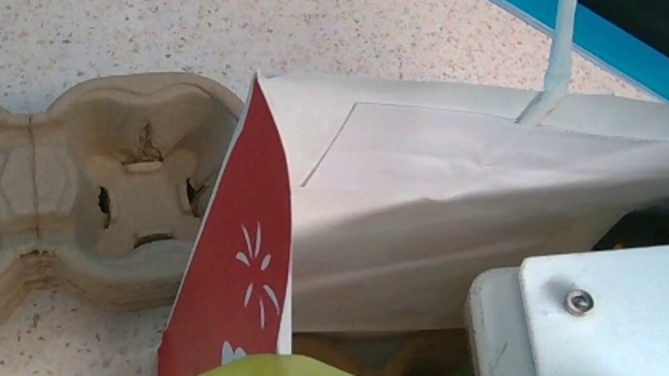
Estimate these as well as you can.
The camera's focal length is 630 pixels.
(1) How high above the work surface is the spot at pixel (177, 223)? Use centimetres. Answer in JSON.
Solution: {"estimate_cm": 4.9}
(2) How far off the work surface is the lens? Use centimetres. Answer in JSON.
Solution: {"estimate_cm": 35.2}
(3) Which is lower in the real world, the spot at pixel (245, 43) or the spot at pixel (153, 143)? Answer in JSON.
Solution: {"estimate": "spot at pixel (245, 43)"}
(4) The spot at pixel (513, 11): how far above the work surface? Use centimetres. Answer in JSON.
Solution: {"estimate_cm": 0.0}
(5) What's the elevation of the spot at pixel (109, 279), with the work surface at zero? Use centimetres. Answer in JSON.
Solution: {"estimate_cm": 9.0}
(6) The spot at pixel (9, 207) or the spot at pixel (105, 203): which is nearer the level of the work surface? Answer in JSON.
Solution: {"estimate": "spot at pixel (105, 203)"}
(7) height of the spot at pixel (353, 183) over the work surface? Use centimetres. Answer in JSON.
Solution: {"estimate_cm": 20.6}
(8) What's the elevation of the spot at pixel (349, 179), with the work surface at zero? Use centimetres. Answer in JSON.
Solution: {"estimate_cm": 20.8}
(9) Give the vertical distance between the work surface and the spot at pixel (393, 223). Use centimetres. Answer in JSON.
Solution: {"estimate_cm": 18.6}
